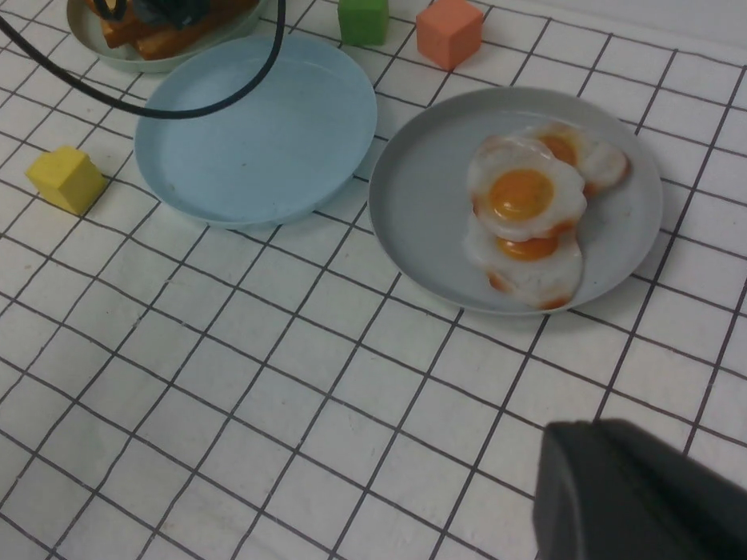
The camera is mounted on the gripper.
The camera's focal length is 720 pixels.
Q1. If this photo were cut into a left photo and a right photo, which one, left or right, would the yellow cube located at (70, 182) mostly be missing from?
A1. right

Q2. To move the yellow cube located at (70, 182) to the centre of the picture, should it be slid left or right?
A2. right

